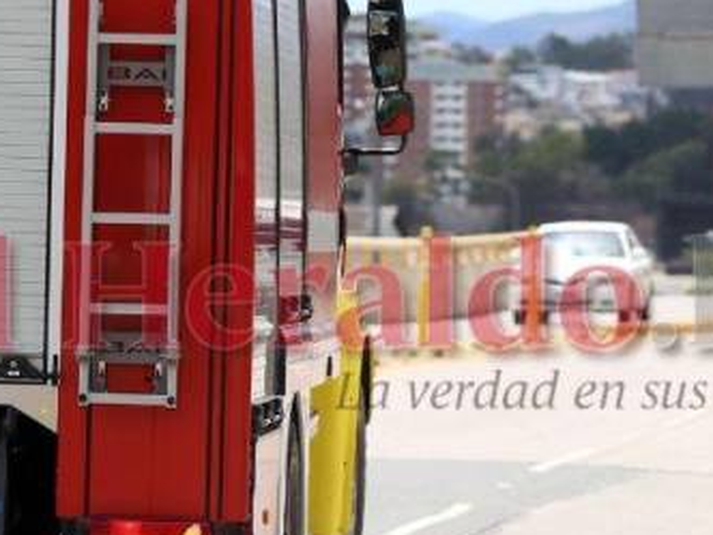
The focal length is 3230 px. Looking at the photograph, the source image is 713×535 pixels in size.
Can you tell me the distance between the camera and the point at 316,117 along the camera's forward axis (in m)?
11.9

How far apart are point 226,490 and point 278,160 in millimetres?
1238

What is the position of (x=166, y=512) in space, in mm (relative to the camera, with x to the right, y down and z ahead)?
(-579, 747, 9841)

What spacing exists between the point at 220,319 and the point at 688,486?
11.5m

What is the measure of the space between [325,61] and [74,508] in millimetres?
2922

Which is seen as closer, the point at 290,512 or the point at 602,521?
the point at 290,512

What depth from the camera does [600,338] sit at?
4073cm

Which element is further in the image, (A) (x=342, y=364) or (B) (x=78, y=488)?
(A) (x=342, y=364)

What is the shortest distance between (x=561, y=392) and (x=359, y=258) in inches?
386

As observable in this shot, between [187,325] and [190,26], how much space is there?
909 millimetres

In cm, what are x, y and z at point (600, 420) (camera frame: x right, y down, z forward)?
(201, 126, 2683)

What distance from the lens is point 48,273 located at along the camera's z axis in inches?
390

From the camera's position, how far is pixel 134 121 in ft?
32.2

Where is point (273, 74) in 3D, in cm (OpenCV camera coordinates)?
(-27, -63, 1048)

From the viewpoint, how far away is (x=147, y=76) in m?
9.83

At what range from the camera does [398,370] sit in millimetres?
33770

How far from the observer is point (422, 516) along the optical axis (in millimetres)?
18810

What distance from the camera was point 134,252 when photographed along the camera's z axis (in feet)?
32.2

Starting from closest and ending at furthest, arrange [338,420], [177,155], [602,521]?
[177,155] < [338,420] < [602,521]

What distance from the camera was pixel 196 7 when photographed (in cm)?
983

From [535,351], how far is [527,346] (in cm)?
50

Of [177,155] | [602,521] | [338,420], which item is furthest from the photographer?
[602,521]

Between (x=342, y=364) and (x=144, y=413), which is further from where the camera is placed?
(x=342, y=364)
